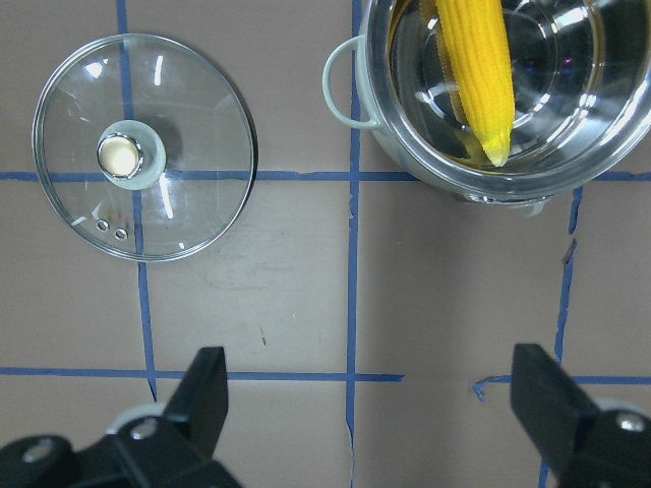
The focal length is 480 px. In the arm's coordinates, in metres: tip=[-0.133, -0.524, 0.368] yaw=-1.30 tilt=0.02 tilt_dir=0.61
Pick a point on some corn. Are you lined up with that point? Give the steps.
Corn: at (473, 25)
Going straight down, the gripper lands at: (354, 214)
Offset right in the picture: about 0.098 m
Offset up in the picture: about 0.168 m
Picture right, in the arm's axes = (cos(yaw), sin(yaw)) = (cos(-1.30), sin(-1.30)) = (0.267, -0.964)
Picture up, in the arm's axes = (-sin(yaw), cos(yaw)) = (0.964, 0.267)
Move = offset right * picture right + offset up * picture up = 0.098 * (0.267, -0.964) + 0.168 * (0.964, 0.267) = (0.188, -0.050) m
New position = tip + move = (-0.133, -0.524) + (0.188, -0.050) = (0.055, -0.574) m
Length of the move = sqrt(0.188^2 + (-0.050)^2) = 0.195 m
Lined up (within 0.02 m)? 0.195 >= 0.02, so no
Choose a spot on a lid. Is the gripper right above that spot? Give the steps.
Lid: at (143, 136)
Going straight down, the gripper lands at: (354, 214)
Offset right in the picture: about -0.207 m
Offset up in the picture: about 0.085 m
Picture right, in the arm's axes = (cos(yaw), sin(yaw)) = (cos(-1.30), sin(-1.30)) = (0.267, -0.964)
Picture up, in the arm's axes = (-sin(yaw), cos(yaw)) = (0.964, 0.267)
Move = offset right * picture right + offset up * picture up = -0.207 * (0.267, -0.964) + 0.085 * (0.964, 0.267) = (0.027, 0.222) m
New position = tip + move = (-0.133, -0.524) + (0.027, 0.222) = (-0.106, -0.302) m
Length of the move = sqrt(0.027^2 + 0.222^2) = 0.224 m
Lined up (within 0.02 m)? 0.224 >= 0.02, so no
